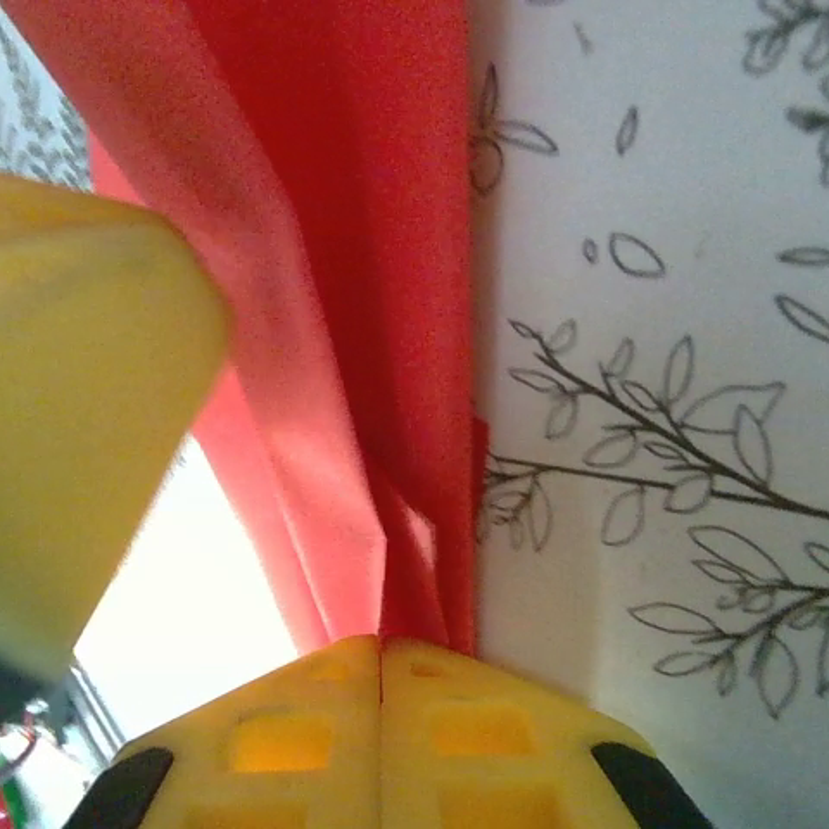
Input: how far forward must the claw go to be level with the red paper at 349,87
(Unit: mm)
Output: 7 millimetres
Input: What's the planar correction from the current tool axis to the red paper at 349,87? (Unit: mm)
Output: 3 millimetres to the left, then 73 millimetres up
